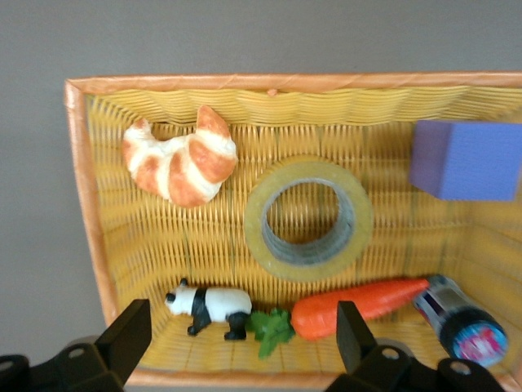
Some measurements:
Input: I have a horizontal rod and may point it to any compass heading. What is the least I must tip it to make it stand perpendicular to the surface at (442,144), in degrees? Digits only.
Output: 5
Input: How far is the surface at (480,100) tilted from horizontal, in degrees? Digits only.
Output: 61
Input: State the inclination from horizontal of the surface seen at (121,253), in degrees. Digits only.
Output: 70
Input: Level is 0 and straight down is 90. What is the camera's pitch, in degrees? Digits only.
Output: 77
